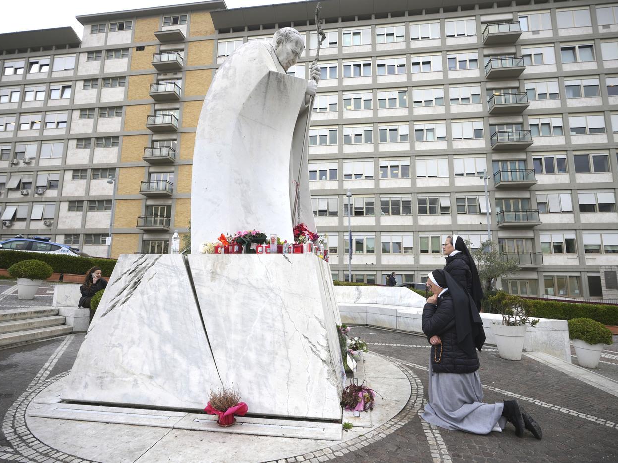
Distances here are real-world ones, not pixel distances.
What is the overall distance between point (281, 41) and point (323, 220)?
24.5 meters

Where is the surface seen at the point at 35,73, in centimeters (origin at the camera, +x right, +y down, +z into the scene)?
(-2934, -1694, 3642)

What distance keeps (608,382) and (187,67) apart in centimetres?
3835

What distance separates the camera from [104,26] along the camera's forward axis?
1418 inches

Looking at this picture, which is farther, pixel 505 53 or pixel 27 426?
pixel 505 53

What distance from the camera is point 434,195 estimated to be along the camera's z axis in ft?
97.3

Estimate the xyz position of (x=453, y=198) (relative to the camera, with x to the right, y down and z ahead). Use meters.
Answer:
(12.60, -2.84, 29.22)

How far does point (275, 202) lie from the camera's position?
6.03 meters

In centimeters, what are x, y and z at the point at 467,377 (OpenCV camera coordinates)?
(188, 173, 398)

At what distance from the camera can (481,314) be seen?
9.47 metres

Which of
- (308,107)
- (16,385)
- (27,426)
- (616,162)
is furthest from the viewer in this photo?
(616,162)

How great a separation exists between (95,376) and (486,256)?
25289 millimetres

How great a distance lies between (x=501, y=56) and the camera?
29981 millimetres

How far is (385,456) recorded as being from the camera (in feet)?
10.8

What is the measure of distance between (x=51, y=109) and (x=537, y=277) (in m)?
49.0

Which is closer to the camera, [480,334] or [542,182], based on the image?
[480,334]

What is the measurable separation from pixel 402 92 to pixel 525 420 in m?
31.8

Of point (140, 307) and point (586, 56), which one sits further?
point (586, 56)

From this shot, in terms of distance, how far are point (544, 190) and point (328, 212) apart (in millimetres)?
18522

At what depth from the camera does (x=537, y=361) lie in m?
7.32

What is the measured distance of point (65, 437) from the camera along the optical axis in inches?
141

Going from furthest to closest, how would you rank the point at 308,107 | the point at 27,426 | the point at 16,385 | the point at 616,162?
the point at 616,162 → the point at 308,107 → the point at 16,385 → the point at 27,426

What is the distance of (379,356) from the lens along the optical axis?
763cm
